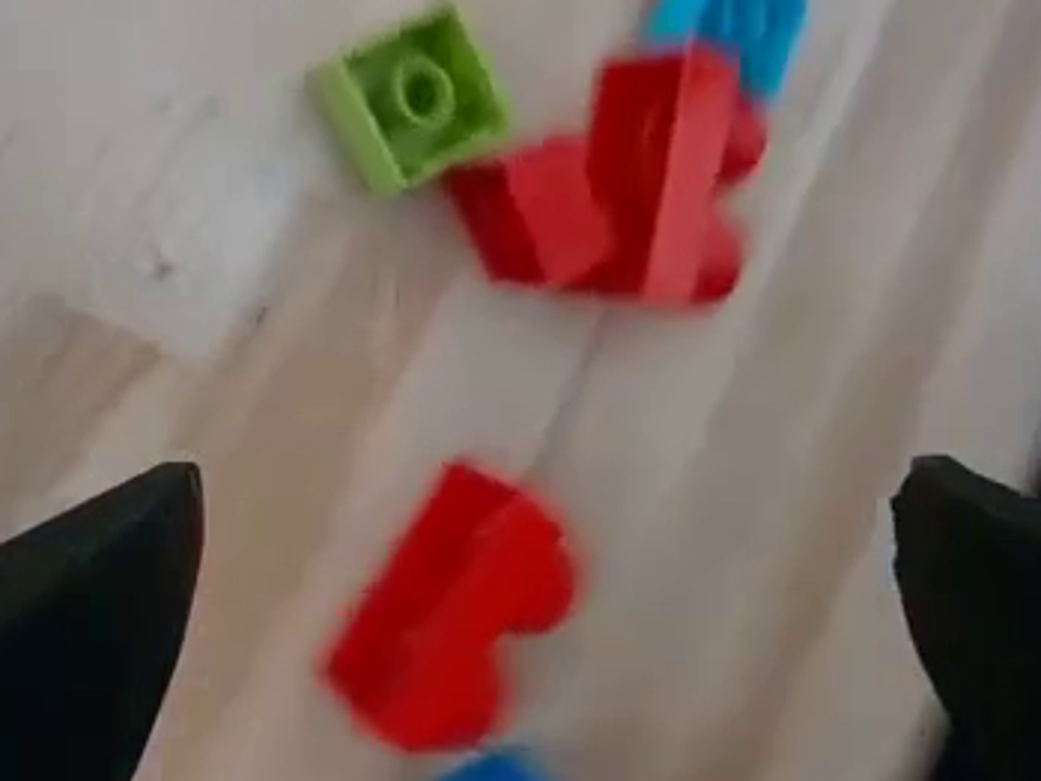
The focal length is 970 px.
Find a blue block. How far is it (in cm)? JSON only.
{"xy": [729, 4], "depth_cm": 24.2}
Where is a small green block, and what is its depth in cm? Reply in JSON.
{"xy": [410, 96], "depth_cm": 21.8}
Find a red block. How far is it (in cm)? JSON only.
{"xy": [478, 582], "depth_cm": 21.4}
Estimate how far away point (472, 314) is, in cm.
24.4
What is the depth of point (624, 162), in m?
0.239
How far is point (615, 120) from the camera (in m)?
0.244
